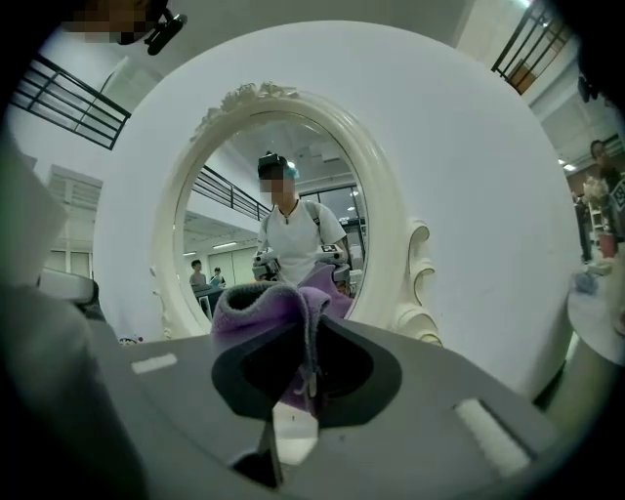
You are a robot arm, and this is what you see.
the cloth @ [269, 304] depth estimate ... 0.083 metres.
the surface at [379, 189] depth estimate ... 0.207 metres.
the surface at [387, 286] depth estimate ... 0.200 metres.
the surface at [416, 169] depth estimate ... 0.198 metres.
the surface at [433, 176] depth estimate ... 0.194 metres.
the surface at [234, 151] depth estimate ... 3.826 metres.
